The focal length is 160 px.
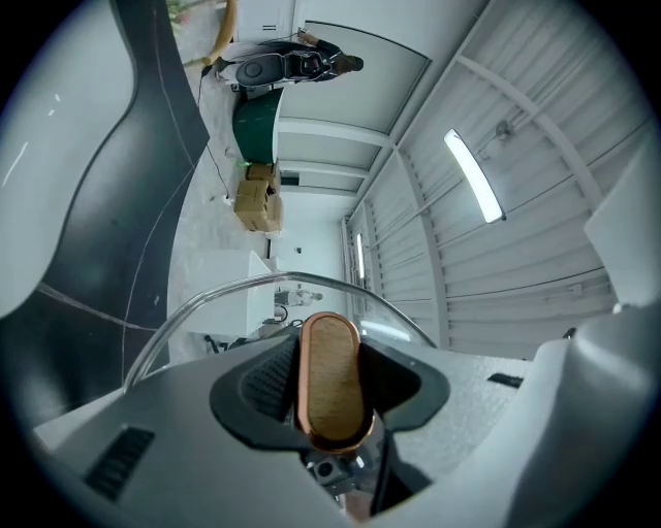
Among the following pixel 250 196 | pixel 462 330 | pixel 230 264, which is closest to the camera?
pixel 230 264

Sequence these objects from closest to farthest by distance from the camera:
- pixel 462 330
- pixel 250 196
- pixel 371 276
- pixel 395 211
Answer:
pixel 462 330 → pixel 250 196 → pixel 395 211 → pixel 371 276

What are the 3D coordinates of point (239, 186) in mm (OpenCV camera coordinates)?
(-1451, -1226, 2196)

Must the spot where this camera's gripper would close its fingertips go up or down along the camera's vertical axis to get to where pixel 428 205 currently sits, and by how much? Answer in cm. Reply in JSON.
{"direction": "up", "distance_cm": 84.5}

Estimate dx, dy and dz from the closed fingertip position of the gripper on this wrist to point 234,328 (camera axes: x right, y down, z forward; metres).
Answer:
(-0.782, 0.509, 1.014)

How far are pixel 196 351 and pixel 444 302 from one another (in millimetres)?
2995

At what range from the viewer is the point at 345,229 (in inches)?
197.28

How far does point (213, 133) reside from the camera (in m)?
1.20

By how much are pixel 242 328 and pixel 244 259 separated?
604 millimetres

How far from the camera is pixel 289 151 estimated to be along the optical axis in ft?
9.41

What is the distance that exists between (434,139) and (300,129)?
90.48 inches

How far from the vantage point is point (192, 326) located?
1037 mm

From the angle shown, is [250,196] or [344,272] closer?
[250,196]

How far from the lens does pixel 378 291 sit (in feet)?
11.97

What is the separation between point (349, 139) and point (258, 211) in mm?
2321

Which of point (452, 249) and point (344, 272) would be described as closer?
point (452, 249)

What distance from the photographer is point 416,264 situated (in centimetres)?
254.3

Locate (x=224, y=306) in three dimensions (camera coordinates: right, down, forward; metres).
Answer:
(-0.881, 0.391, 1.157)

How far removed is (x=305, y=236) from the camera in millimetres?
5077

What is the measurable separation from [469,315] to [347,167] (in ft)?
12.22

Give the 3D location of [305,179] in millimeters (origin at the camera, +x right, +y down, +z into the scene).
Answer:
(-608, -2155, 3828)

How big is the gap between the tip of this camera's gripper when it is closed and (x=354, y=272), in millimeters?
4738

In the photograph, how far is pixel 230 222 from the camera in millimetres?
2055

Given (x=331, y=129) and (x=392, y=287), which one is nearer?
(x=331, y=129)

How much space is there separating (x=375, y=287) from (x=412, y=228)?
1674 millimetres

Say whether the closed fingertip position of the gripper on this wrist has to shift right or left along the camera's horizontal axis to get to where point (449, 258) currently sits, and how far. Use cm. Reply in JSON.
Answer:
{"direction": "right", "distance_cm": 168.0}

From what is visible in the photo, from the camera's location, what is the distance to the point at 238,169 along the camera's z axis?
6.809 ft
